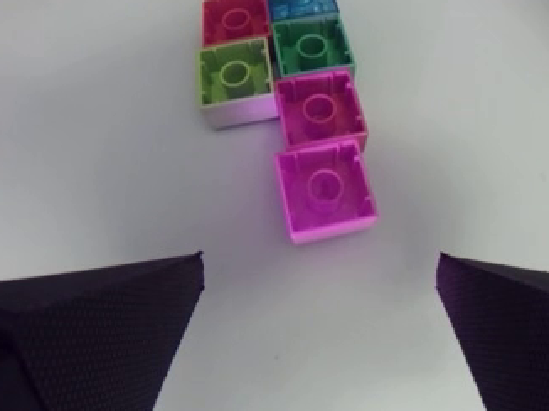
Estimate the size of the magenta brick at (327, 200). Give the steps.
True span ≈ 3.4 cm
Edges: (316, 146), (335, 235)
Span in pixels = √((335 − 316)² + (235 − 146)²) = 91 px
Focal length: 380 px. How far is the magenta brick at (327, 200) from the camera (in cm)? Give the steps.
Distance from the camera = focal length × true span / span in pixels = 380 × 3.4 / 91 = 14.2 cm
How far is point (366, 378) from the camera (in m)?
0.132
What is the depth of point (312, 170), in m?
0.145
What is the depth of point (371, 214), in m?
0.134
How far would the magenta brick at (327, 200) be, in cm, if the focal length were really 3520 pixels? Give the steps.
Distance from the camera = focal length × true span / span in pixels = 3520 × 3.4 / 91 = 131.5 cm
